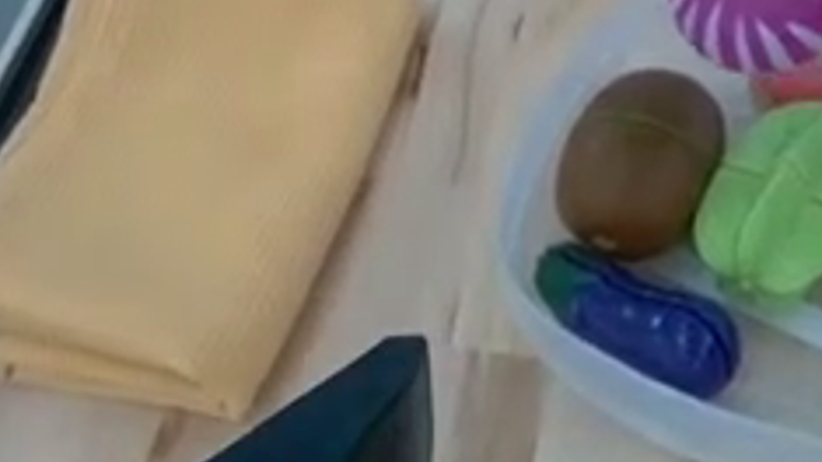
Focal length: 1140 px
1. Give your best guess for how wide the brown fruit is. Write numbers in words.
Five centimetres.
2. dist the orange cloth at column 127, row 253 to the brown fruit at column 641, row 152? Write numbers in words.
Eighteen centimetres.
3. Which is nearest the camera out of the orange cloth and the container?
The container.
